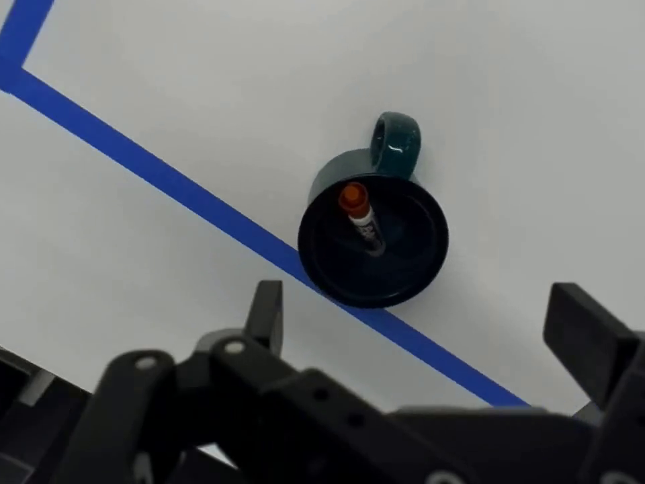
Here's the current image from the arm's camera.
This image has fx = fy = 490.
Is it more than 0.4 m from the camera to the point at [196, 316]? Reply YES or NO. YES.
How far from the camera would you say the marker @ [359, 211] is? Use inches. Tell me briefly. The marker @ [359, 211] has a depth from the camera of 12.6 in.
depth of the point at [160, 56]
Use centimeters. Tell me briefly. From where the picture was taken, the point at [160, 56] is about 37.8 cm away.
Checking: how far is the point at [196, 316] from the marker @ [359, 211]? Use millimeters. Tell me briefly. The segment joining the point at [196, 316] and the marker @ [359, 211] has a length of 229 mm.
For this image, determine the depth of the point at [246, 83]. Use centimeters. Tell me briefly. In this image, the depth of the point at [246, 83] is roughly 38.4 cm.
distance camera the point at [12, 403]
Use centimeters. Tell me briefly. The point at [12, 403] sits 97.2 cm from the camera.
